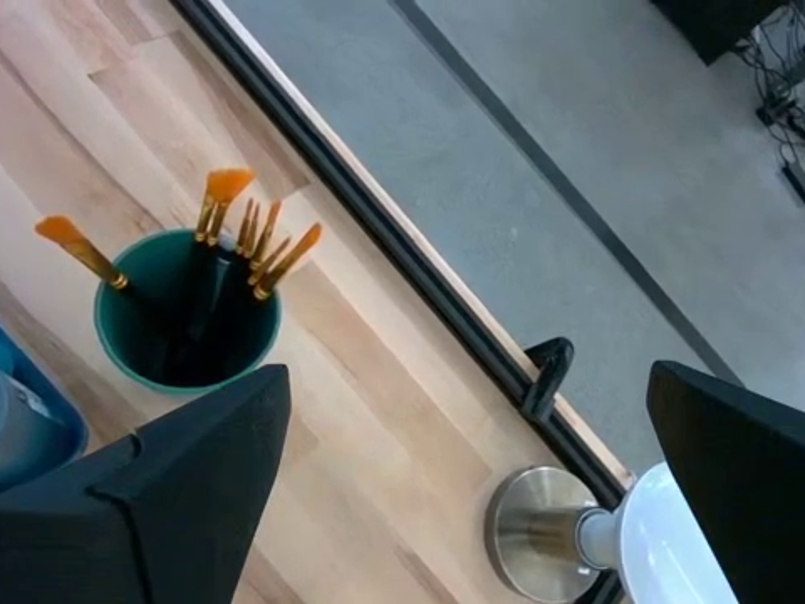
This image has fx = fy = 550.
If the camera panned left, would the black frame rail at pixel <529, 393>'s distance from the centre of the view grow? yes
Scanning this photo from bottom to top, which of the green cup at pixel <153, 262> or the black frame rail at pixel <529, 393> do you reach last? the green cup
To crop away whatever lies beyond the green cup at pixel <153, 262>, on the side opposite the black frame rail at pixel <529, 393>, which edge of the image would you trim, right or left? left
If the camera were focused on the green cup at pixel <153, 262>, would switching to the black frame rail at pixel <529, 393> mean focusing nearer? no
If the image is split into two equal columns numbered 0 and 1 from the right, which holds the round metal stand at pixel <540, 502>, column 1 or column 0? column 0
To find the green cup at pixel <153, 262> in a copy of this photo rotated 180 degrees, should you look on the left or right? right
